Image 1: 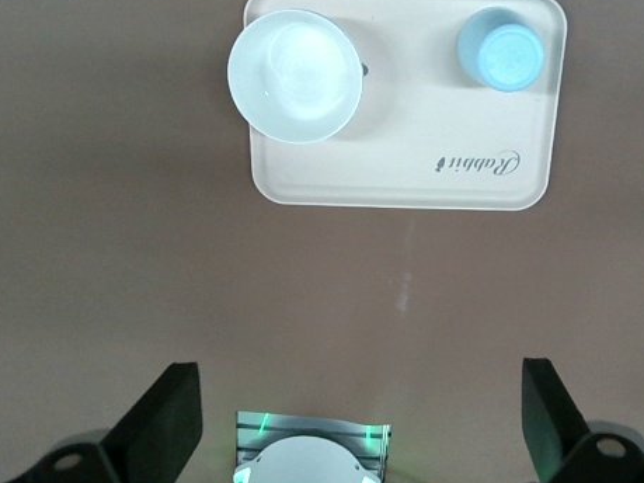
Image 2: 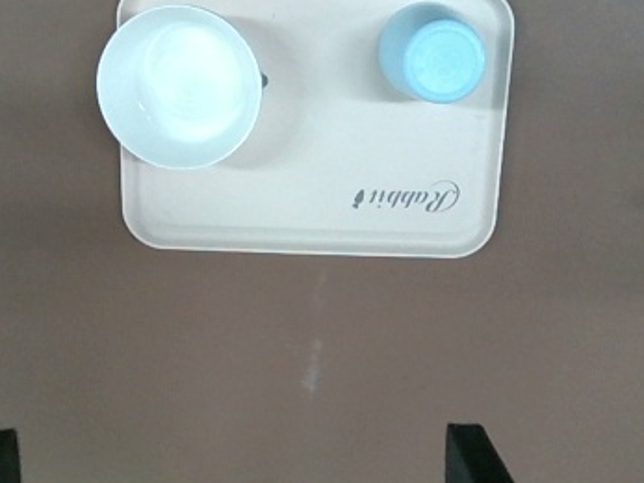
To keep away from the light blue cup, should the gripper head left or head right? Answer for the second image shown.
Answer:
left
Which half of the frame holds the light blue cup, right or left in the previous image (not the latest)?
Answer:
right
